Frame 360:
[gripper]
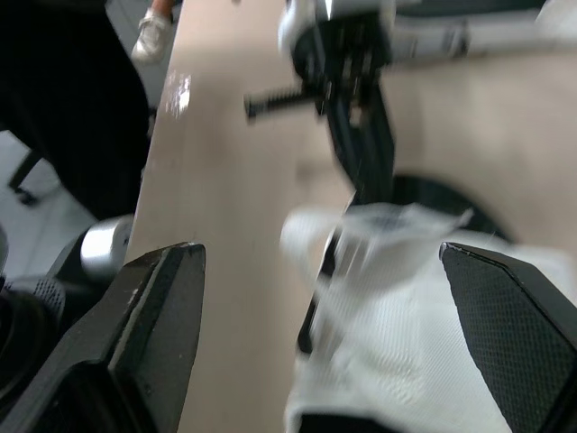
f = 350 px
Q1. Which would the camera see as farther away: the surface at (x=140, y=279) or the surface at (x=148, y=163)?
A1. the surface at (x=148, y=163)

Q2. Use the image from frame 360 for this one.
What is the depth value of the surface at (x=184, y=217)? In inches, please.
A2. 9.5 inches

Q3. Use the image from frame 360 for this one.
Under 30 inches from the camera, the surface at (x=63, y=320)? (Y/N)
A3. Y

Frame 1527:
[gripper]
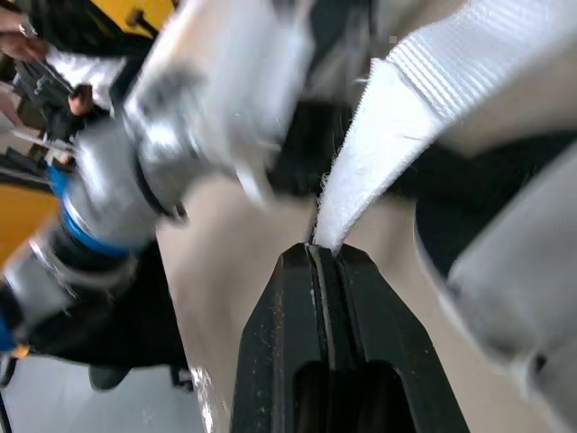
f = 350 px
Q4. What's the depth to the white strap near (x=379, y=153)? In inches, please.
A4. 3.0 inches

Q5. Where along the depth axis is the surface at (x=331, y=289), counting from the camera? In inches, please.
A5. 2.7 inches

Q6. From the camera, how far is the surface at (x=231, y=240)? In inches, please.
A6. 11.9 inches

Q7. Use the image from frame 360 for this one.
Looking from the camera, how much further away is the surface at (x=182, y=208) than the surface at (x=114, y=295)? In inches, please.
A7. 7.1 inches

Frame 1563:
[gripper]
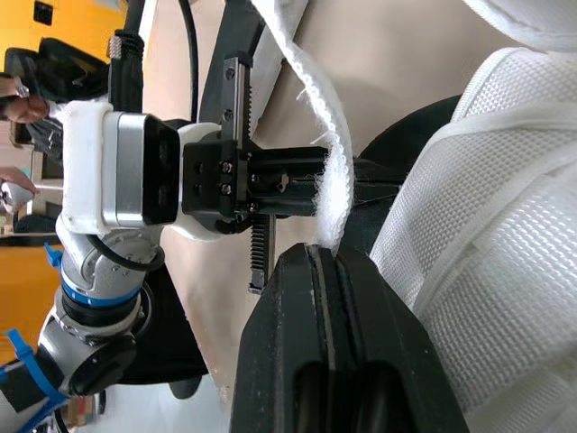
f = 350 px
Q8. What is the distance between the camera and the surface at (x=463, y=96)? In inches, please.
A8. 4.2 inches

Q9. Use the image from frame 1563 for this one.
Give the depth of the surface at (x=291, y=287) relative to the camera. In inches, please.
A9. 2.7 inches

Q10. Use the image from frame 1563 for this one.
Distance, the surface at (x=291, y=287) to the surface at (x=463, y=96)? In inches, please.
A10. 3.3 inches

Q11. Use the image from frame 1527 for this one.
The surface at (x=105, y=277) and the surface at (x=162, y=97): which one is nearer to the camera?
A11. the surface at (x=162, y=97)

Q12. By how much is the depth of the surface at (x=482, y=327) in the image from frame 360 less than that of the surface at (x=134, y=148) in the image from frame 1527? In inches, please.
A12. 4.5 inches

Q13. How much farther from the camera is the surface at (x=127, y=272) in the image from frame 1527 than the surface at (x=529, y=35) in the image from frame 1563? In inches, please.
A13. 7.1 inches

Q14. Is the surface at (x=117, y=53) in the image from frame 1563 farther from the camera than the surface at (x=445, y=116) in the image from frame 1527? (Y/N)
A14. Y

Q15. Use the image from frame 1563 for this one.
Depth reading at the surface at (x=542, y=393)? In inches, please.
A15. 2.6 inches

